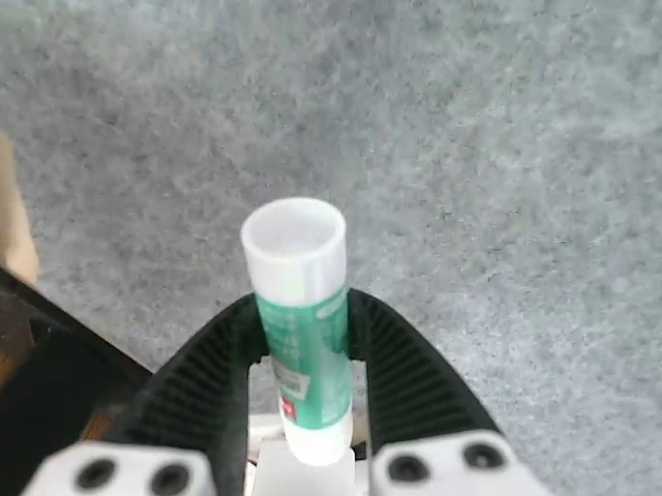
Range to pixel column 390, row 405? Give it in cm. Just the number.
9.3
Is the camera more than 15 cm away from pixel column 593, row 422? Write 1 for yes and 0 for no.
1
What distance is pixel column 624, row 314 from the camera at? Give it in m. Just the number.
0.181
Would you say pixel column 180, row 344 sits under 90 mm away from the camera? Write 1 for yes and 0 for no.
0
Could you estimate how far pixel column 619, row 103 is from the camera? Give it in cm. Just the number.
14.3
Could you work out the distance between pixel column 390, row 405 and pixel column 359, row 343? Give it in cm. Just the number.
3.0
